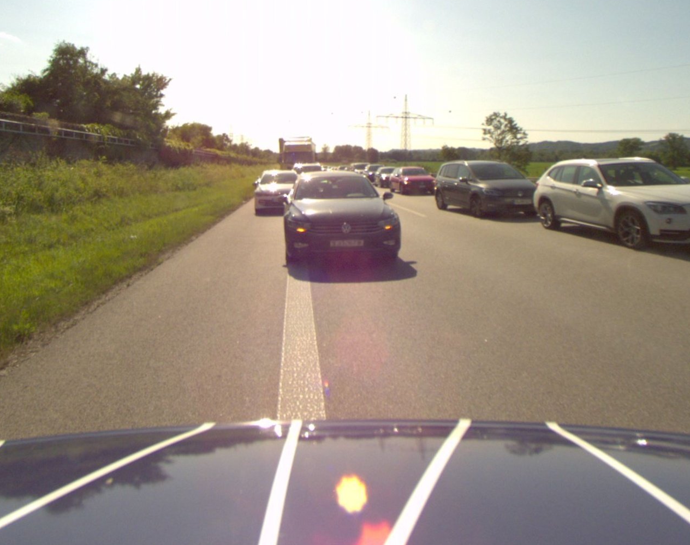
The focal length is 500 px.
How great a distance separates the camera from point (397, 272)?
7.92 meters

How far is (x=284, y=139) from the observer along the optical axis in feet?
128

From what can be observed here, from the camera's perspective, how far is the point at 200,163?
38377 mm

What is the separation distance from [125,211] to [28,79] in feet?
31.9

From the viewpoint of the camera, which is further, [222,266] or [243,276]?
[222,266]

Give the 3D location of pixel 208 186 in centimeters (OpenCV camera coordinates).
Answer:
(-900, -555, 3139)

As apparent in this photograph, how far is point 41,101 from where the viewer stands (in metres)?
18.9

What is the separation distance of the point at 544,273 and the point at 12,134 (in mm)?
13223

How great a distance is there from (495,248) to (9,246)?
922 centimetres

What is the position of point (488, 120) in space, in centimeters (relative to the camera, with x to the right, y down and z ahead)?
(1885, -2017, 6544)

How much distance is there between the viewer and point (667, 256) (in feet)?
29.5

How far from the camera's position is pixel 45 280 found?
7399 mm

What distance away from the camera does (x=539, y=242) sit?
34.7 ft

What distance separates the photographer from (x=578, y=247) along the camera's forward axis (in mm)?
9962

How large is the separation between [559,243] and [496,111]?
195 ft

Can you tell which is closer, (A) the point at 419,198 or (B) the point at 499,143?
(A) the point at 419,198

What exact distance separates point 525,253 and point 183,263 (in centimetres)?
614

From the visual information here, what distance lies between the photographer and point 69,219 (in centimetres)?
1172

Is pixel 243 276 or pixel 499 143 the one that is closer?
pixel 243 276

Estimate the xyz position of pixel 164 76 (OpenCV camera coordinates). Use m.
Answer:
(-10.51, -11.24, 26.50)

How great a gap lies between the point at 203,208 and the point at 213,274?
12.9 meters

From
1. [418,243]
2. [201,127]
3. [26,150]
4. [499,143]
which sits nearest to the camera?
[418,243]

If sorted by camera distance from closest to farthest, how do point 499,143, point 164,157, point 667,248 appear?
point 667,248 → point 164,157 → point 499,143
